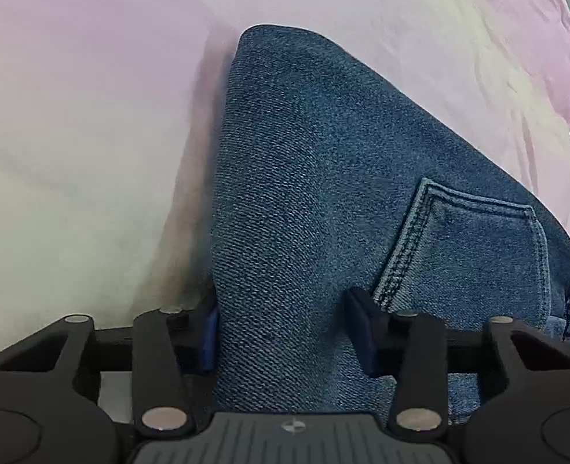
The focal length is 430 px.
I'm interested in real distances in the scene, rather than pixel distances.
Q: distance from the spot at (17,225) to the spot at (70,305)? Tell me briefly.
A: Just about 3.1 cm.
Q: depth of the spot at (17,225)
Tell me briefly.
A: Maybe 11.7 cm.
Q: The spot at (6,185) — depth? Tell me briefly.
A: The camera is 11.6 cm from the spot at (6,185).
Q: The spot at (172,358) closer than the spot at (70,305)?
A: Yes.
